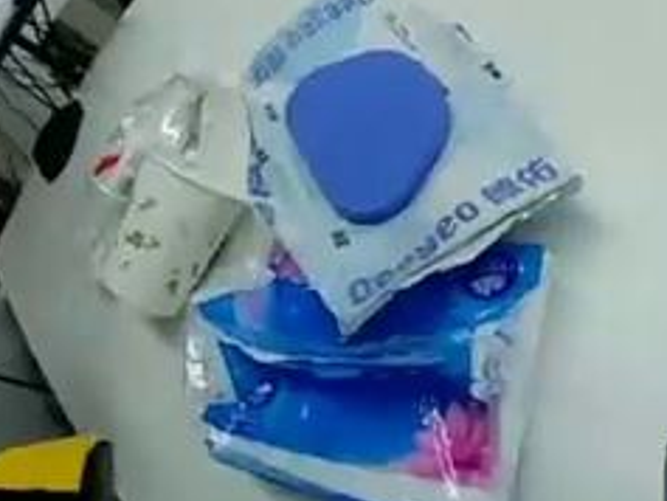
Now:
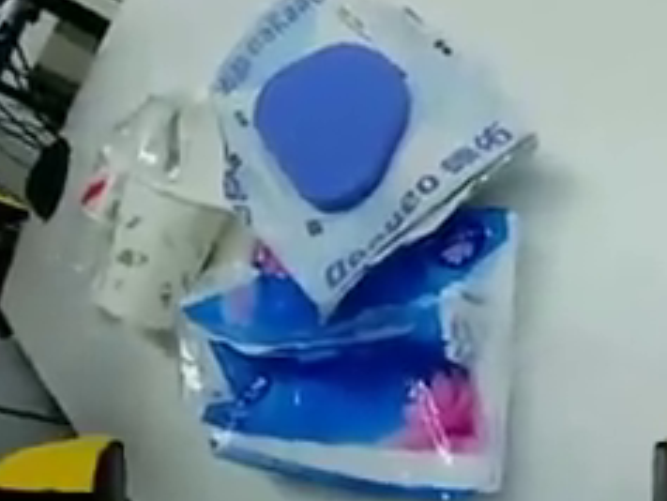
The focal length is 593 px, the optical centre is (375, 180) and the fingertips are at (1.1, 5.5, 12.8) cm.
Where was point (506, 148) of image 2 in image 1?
[551, 187]
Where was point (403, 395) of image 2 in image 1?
[417, 421]
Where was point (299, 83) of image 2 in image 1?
[337, 85]
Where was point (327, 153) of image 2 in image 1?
[360, 163]
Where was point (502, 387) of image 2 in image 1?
[519, 424]
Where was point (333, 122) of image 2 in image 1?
[369, 131]
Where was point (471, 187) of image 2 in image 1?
[512, 221]
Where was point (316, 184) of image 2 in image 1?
[346, 194]
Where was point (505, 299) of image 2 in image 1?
[533, 338]
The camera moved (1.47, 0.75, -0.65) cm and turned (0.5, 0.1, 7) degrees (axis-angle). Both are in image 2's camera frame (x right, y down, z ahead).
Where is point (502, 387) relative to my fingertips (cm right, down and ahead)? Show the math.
Match in image 1: (519, 424)
Lens distortion: too large to triangulate
Depth by eye ≈ 18.6 cm
Right of the camera ≈ 4.2 cm
Down from the camera ≈ 6.9 cm
From the fingertips = (right, down, depth) − fingertips = (4.2, 6.9, 18.6) − (1.1, 5.5, 12.8) = (3.1, 1.4, 5.8) cm
Between the fingers? no
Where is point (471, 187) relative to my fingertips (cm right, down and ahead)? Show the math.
Match in image 1: (512, 221)
Lens distortion: small
Without the rotation = (512, 221) rotated by (-0.5, -0.1, -7) degrees = (515, 209)
Parallax in x = 515 − 471 = 44 px
Pixels from centre = 515 − 375 = 140 px
Depth = (focal length × move right − pixels from centre × move ahead) ÷ parallax = (593 × 1.47 − 140 × (-0.65)) ÷ 44 = (871.71 − (-91)) ÷ 44 = 962.71 ÷ 44 = 21.9 cm
Right of the camera = (x − centre x) × depth ÷ focal length = (471 − 375) × 21.9 ÷ 593 = 3.5 cm
Down from the camera = (y − centre y) × depth ÷ focal length = (187 − 180) × 21.9 ÷ 593 = 0.3 cm
From the fingertips = (right, down, depth) − fingertips = (3.5, 0.3, 21.9) − (1.1, 5.5, 12.8) = (2.4, -5.2, 9.1) cm
Between the fingers? no
